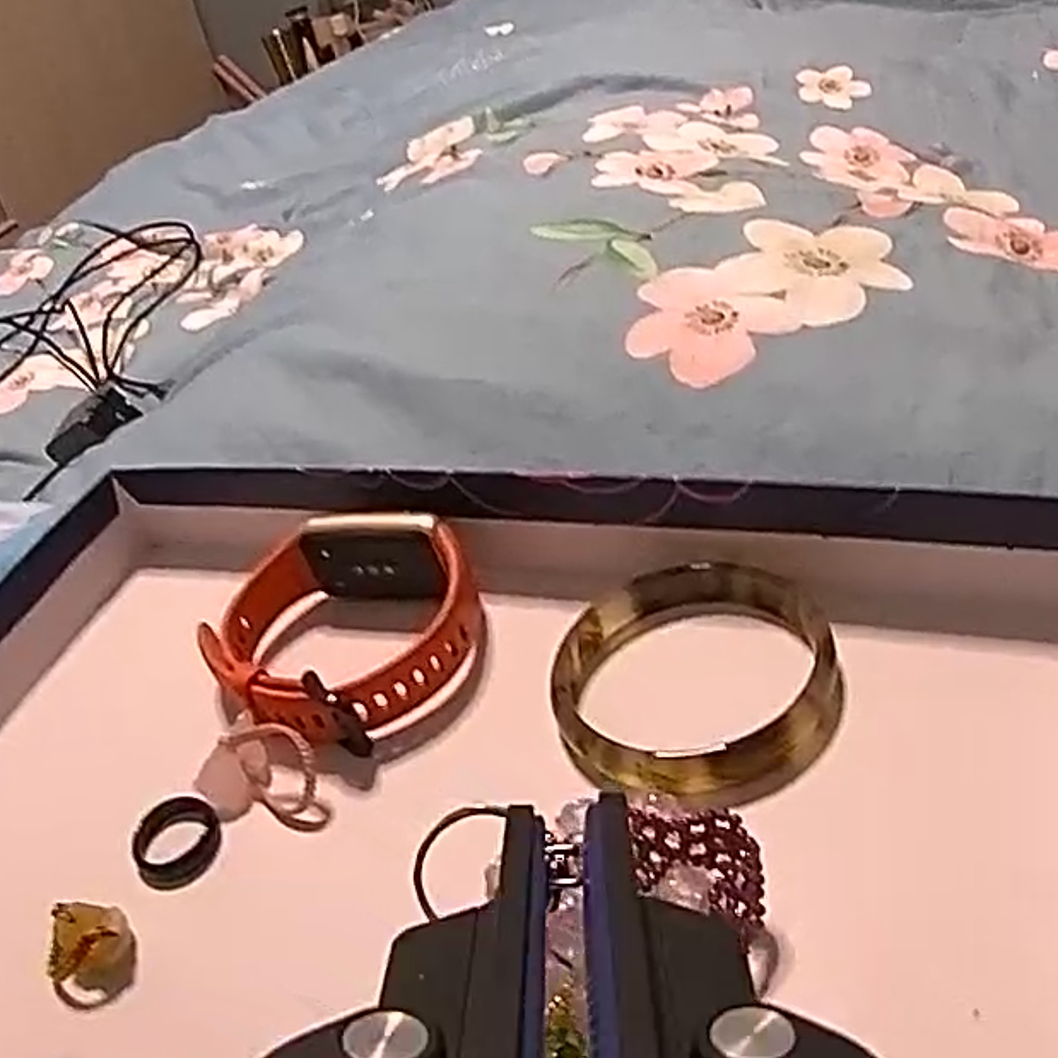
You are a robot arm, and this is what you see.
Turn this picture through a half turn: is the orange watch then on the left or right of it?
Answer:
Right
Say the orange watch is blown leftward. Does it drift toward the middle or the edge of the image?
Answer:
The edge
